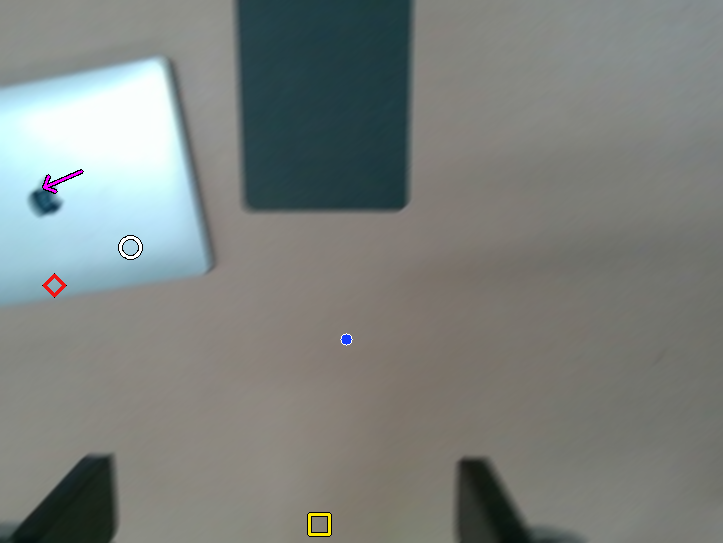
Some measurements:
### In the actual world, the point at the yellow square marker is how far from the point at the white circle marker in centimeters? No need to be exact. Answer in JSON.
{"answer_cm": 38}

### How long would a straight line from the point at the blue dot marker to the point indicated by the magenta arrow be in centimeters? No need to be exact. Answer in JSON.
{"answer_cm": 34}

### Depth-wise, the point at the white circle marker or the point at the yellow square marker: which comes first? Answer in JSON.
{"answer": "point at the white circle marker"}

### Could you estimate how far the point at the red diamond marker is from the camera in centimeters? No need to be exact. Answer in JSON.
{"answer_cm": 59}

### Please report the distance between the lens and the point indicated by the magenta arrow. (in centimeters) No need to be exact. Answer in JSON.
{"answer_cm": 56}

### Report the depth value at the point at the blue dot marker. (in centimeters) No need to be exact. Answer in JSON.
{"answer_cm": 62}

